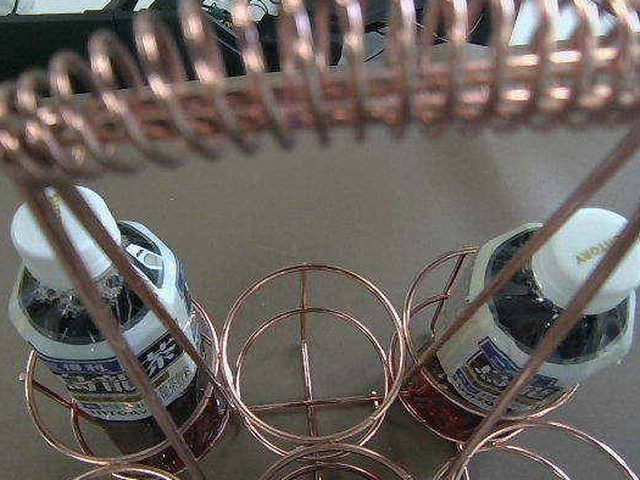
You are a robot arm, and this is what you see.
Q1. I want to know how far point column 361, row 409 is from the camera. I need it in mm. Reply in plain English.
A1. Point column 361, row 409 sits about 361 mm away.

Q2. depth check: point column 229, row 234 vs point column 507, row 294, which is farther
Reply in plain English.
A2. Point column 229, row 234 is more distant.

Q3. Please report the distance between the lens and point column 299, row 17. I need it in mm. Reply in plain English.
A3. Roughly 75 mm.

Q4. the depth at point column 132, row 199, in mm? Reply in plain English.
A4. Approximately 439 mm.

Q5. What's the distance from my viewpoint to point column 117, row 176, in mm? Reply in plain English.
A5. 449 mm.

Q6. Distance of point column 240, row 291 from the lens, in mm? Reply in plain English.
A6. 402 mm.

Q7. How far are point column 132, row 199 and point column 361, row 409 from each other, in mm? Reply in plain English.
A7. Approximately 236 mm.

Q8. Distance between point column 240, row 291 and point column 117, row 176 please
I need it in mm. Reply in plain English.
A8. About 145 mm.

